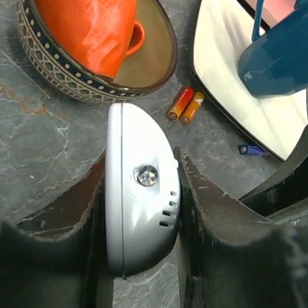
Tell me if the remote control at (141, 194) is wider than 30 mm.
No.
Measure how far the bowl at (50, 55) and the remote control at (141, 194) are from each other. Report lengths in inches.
5.0 in.
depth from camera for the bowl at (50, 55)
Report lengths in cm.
18.8 cm.
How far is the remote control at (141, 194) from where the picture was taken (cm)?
8.4 cm.
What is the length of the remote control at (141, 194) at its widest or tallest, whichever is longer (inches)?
1.6 in.
